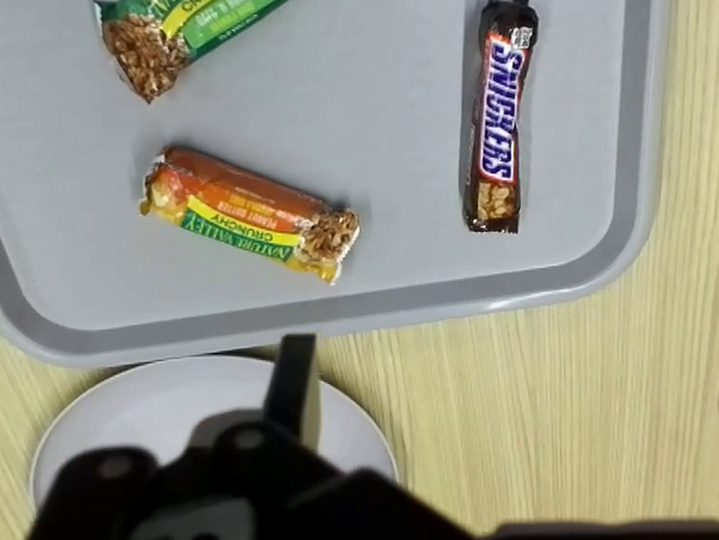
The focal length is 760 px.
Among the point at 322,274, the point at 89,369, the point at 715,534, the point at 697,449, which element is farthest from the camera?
the point at 697,449

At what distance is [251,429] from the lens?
0.385ft

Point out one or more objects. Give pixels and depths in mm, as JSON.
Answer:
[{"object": "grey tray", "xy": [394, 78], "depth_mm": 428}, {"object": "orange Nature Valley bar", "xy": [249, 215], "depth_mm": 431}, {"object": "plate", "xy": [352, 428], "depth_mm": 542}]

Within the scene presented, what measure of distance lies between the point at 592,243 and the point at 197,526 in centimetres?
41.9

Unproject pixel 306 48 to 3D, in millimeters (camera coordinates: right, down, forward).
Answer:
(-29, -121, 417)

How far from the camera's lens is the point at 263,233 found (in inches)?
17.16

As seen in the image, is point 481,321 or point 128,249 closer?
point 128,249

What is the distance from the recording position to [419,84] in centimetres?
43.1

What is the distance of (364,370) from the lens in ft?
1.73

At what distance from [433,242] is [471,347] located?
89 mm

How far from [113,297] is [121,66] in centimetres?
15.5

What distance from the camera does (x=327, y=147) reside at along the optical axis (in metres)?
0.45

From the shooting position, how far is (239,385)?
1.705 ft

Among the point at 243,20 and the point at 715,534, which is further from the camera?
the point at 243,20

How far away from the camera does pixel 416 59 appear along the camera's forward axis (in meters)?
0.42

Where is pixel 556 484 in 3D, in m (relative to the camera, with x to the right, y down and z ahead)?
(0.157, 0.171, 0.596)

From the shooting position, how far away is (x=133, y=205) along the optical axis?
0.45 metres

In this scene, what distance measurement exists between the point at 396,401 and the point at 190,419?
14.6 centimetres
